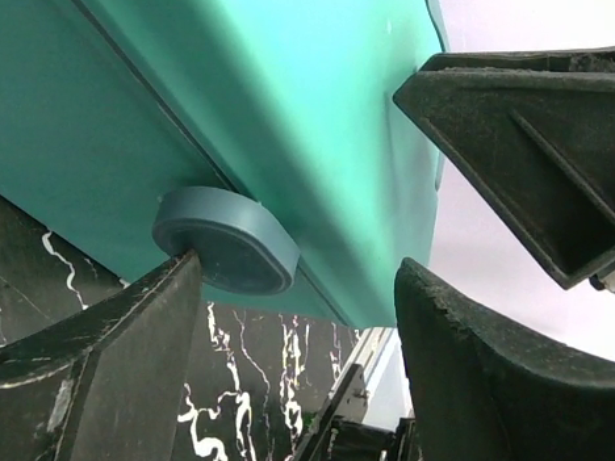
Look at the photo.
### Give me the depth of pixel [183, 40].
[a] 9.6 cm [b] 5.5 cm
[a]

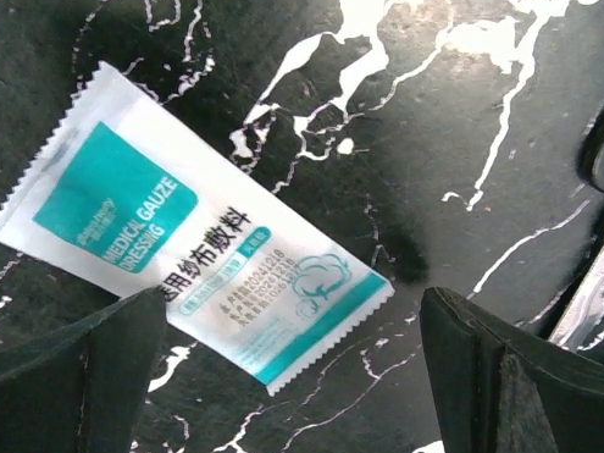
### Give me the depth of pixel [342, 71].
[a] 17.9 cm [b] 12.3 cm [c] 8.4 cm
[b]

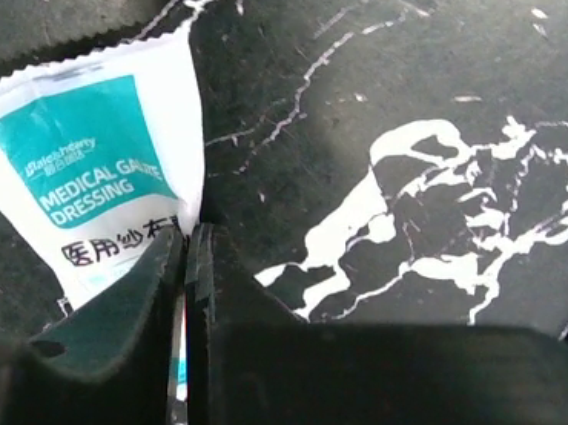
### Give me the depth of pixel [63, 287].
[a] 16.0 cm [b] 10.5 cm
[a]

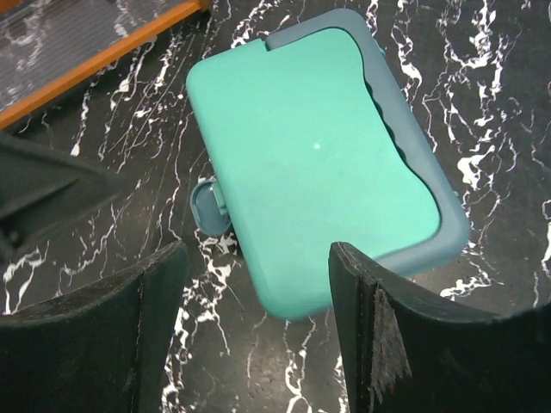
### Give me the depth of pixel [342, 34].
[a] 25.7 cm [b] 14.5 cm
[a]

